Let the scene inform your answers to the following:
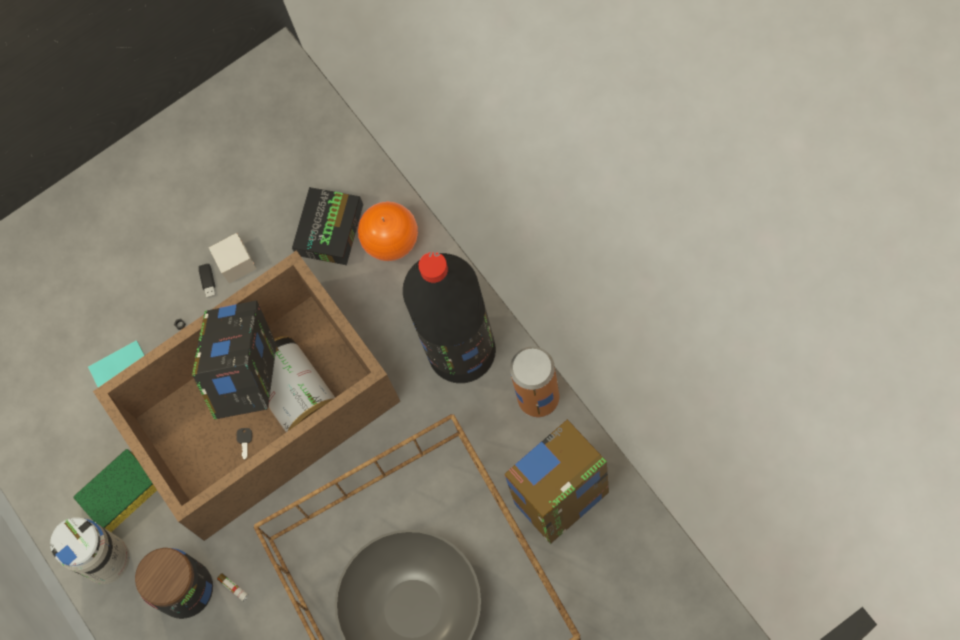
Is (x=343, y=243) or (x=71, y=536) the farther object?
(x=343, y=243)

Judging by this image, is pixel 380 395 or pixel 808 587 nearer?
pixel 380 395

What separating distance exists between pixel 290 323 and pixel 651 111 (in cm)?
100.7

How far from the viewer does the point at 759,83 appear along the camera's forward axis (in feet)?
9.251

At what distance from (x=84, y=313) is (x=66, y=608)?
0.738 meters

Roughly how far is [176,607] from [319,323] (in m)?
0.409

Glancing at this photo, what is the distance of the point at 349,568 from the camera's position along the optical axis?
75.21 inches

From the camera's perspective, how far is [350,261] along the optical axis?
6.851 feet

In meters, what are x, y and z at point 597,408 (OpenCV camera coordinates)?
(0.196, 0.148, 2.657)

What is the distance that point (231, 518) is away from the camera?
1.980 m

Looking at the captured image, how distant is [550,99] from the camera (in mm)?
2847

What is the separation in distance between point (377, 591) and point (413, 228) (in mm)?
461

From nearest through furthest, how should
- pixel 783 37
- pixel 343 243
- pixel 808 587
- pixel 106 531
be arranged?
pixel 106 531, pixel 343 243, pixel 808 587, pixel 783 37

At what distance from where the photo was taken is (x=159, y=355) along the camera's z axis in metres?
1.942

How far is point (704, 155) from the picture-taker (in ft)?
9.138

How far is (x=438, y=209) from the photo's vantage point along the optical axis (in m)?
2.799

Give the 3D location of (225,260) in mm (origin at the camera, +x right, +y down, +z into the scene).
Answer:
(-329, -77, 2060)
